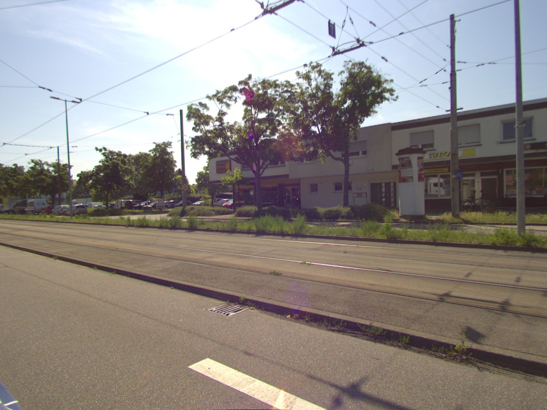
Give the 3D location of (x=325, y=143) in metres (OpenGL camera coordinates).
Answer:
(3.39, 3.89, -22.46)

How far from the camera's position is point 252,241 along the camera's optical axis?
12.2 m

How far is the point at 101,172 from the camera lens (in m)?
46.3

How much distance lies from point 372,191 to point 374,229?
2009cm

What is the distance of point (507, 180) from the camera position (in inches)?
989

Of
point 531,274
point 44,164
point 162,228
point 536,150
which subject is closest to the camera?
point 531,274

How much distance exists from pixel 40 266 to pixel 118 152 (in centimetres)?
4175

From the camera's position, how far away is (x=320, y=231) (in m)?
13.0

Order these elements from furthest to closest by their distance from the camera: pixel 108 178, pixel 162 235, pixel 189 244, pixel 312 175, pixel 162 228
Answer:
1. pixel 108 178
2. pixel 312 175
3. pixel 162 228
4. pixel 162 235
5. pixel 189 244

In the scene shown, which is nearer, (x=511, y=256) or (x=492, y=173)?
(x=511, y=256)

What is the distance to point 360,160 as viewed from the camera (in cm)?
2948

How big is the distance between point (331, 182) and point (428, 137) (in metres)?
9.64

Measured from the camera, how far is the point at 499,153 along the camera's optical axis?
931 inches

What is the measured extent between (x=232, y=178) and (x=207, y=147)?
16.5 feet

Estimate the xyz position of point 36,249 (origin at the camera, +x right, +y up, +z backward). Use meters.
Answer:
(-8.35, -1.53, -11.56)

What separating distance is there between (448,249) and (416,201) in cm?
1178

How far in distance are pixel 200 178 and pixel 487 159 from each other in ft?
177

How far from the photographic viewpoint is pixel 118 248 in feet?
37.3

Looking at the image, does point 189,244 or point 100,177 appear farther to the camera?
point 100,177

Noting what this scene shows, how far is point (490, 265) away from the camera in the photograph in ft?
23.0

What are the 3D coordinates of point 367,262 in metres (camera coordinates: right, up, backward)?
(2.05, -1.23, -7.68)

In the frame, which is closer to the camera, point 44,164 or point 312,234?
point 312,234

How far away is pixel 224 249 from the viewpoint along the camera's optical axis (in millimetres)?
10283
